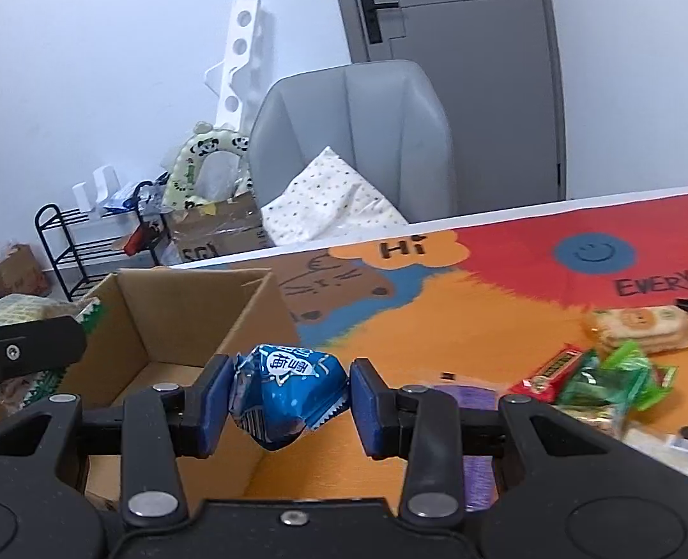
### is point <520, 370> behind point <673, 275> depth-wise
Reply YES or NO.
NO.

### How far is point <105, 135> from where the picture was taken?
Roughly 195.1cm.

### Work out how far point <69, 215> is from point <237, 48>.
I get 124.0cm.

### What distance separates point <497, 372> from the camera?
35.0cm from the camera.

